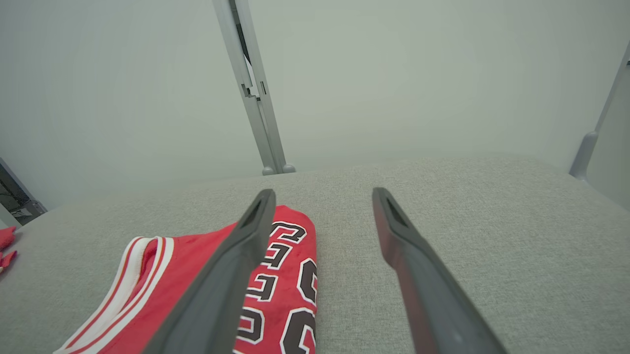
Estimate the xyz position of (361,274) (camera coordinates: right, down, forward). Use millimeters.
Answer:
(50, 101, 250)

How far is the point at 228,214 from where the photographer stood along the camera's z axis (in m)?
0.372

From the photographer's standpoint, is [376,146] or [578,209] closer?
[578,209]

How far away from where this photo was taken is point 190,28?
610 mm

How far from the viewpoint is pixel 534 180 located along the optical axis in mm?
352

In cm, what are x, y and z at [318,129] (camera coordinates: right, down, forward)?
(1.6, -14.0, 73.1)

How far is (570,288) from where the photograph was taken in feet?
0.671

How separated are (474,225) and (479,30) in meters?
0.557

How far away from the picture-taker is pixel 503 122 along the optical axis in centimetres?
69.1

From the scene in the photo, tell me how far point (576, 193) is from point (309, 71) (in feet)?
1.920

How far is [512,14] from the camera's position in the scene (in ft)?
1.835

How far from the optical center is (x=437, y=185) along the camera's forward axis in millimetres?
367

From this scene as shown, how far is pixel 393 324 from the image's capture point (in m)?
0.205

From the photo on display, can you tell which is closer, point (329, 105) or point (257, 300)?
point (257, 300)

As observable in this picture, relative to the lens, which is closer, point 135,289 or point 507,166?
point 135,289

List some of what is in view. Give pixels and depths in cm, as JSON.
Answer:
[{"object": "jersey", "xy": [176, 279], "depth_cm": 23.4}]

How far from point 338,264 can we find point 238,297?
209 millimetres

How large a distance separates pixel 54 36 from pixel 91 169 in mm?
432
